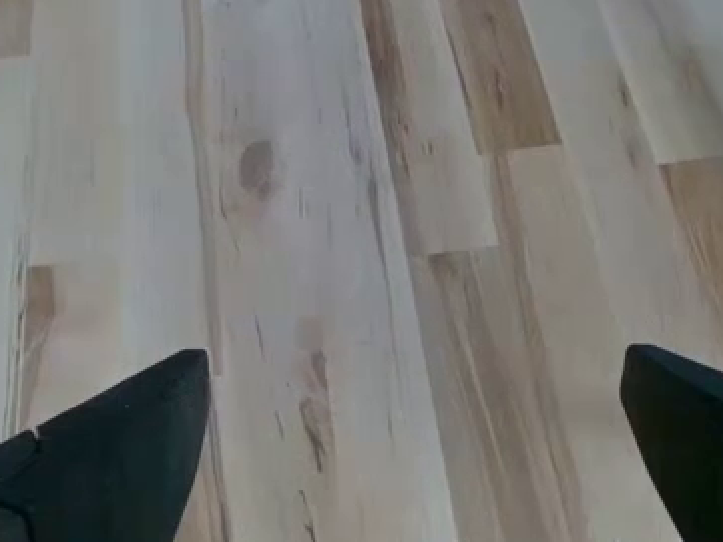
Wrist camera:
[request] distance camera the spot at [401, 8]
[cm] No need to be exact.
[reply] I'd estimate 36 cm.
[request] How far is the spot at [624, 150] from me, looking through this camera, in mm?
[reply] It's 321 mm away.
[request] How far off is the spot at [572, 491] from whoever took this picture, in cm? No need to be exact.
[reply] Close to 26 cm.
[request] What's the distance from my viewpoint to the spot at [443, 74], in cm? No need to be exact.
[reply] Roughly 34 cm.
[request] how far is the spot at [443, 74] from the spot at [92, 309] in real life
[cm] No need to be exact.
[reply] The distance is about 21 cm.
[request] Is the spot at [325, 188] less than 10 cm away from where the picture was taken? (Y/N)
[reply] N
